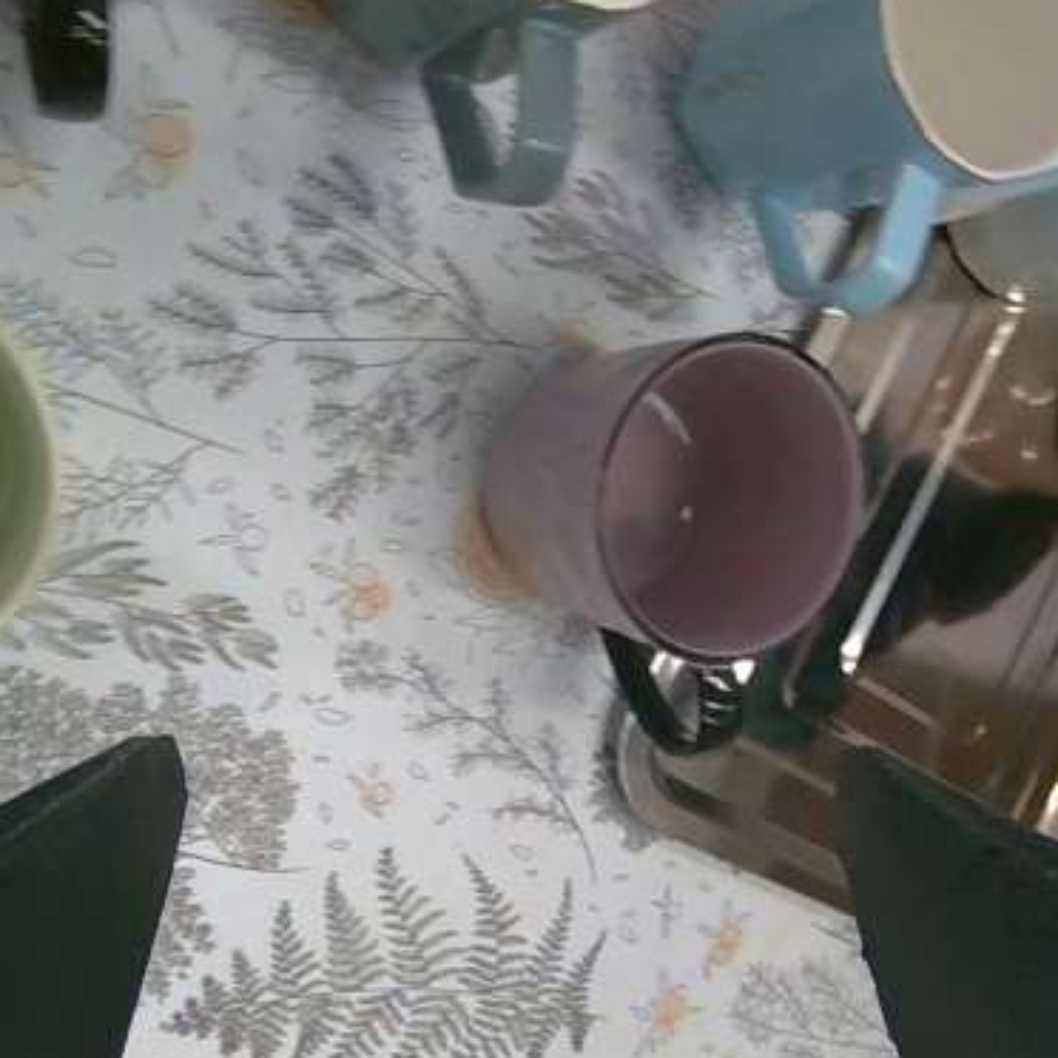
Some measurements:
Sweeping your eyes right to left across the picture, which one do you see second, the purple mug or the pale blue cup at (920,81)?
The purple mug
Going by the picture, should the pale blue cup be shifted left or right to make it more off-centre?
Right
